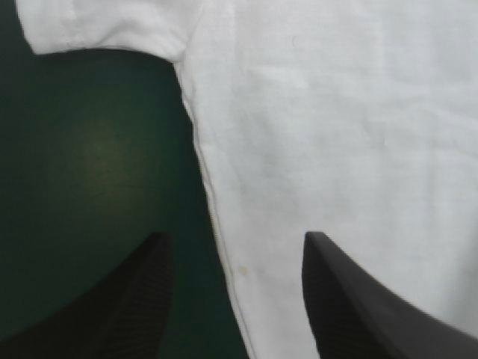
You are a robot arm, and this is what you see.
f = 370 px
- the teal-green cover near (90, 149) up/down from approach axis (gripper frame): 0.017 meters up
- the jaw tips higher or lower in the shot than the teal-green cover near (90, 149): lower
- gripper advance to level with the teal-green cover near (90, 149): 0.060 meters
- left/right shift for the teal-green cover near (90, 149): 0.067 meters to the left
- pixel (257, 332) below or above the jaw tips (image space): below
